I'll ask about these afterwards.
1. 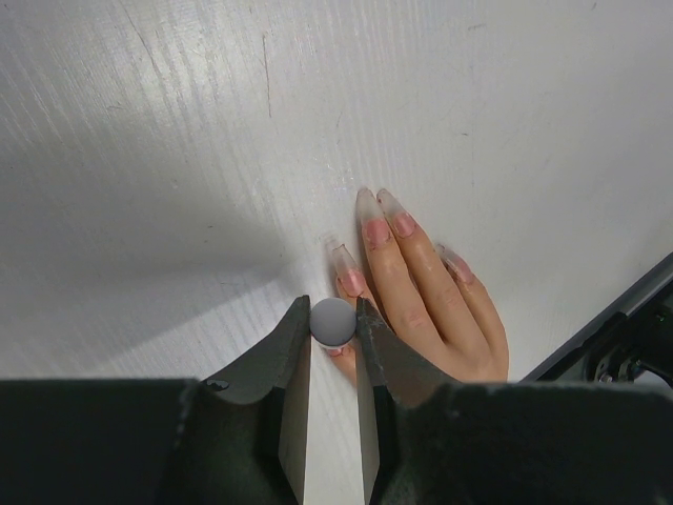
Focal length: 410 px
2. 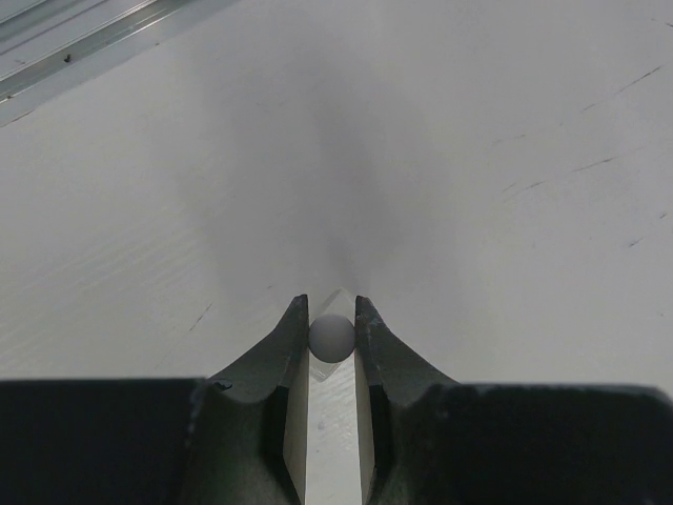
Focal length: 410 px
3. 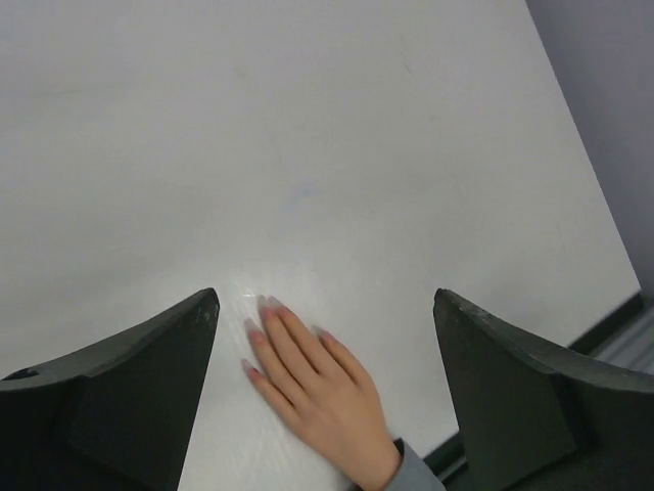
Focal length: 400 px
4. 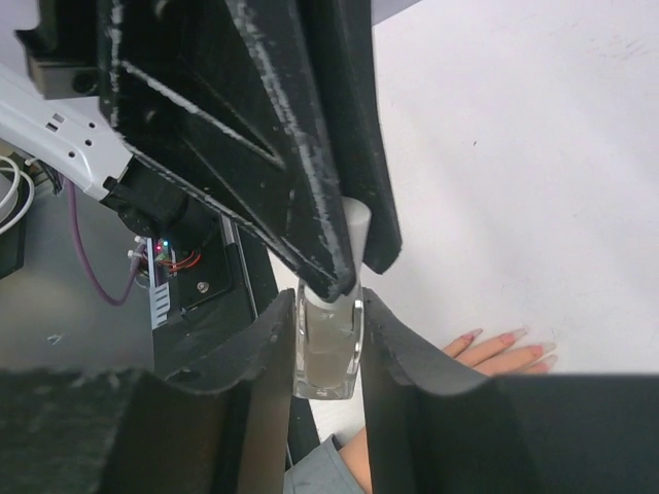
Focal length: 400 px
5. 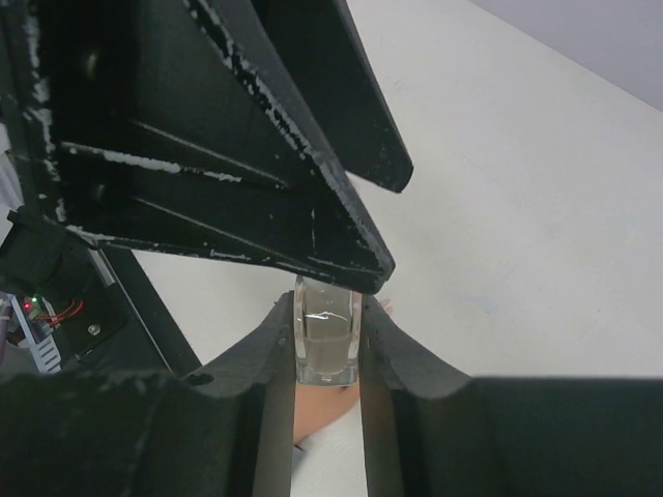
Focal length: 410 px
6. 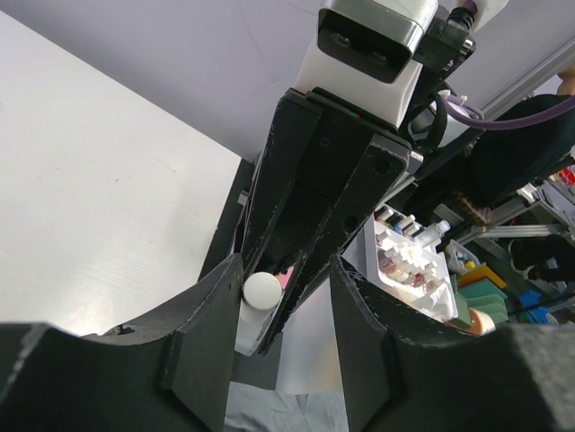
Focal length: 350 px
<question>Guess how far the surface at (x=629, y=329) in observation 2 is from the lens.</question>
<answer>About 21.9cm.</answer>
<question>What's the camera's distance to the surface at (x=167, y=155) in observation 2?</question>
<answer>About 18.8cm.</answer>
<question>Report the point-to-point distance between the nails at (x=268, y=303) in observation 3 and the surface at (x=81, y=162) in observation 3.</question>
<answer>About 19.9cm.</answer>
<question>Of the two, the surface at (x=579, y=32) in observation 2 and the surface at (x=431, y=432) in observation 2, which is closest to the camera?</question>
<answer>The surface at (x=431, y=432) in observation 2.</answer>
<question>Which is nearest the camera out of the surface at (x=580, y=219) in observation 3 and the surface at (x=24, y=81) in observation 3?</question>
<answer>The surface at (x=24, y=81) in observation 3.</answer>
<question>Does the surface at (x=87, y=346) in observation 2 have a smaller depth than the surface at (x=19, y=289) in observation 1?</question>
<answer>No.</answer>
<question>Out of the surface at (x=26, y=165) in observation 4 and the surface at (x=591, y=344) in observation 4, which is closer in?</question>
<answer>The surface at (x=591, y=344) in observation 4.</answer>
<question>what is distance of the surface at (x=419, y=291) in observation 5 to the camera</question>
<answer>About 49.3cm.</answer>
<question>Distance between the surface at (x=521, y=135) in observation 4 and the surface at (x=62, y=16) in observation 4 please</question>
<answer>About 44.7cm.</answer>
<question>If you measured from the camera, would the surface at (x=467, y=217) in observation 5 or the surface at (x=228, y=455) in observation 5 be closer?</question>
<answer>The surface at (x=228, y=455) in observation 5.</answer>
